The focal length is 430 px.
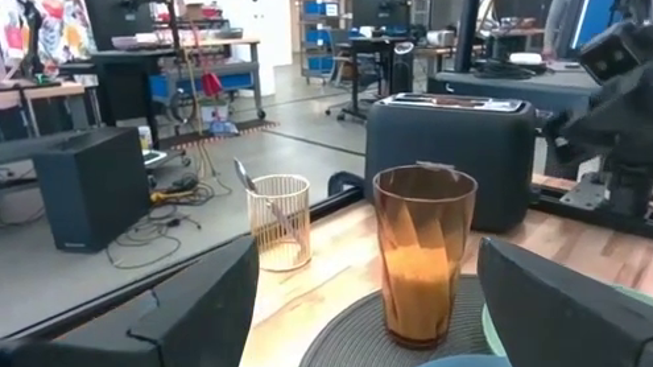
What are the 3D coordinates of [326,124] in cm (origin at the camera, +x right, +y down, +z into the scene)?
(0.0, -68.7, 500.7)

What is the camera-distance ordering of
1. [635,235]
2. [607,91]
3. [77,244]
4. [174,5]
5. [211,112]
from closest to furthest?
[607,91], [635,235], [77,244], [174,5], [211,112]

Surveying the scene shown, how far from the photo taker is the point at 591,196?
2.261 ft

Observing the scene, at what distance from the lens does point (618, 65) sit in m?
0.419

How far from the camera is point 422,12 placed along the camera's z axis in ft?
17.813

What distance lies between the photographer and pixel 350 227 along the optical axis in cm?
65.2

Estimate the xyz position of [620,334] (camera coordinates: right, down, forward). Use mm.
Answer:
(42, 22, 61)

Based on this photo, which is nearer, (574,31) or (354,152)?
(574,31)

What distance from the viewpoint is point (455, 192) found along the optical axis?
402 millimetres

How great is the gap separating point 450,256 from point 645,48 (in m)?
0.277

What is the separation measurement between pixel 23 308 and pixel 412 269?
2.123m

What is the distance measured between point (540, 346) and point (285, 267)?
1.589 ft

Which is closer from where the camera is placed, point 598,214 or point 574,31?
point 598,214

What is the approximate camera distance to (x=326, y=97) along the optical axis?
6.202 m

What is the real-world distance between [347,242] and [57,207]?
2221 mm

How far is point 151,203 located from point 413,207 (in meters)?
2.874

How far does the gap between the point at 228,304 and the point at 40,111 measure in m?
3.342

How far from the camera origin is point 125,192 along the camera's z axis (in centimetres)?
261.1

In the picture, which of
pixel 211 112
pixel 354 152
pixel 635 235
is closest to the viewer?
pixel 635 235

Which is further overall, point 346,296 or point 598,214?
point 598,214

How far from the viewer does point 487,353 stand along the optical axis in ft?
1.309

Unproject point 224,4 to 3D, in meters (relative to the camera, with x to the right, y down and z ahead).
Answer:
(-1.314, -2.311, 5.498)

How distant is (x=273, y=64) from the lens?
20.091ft
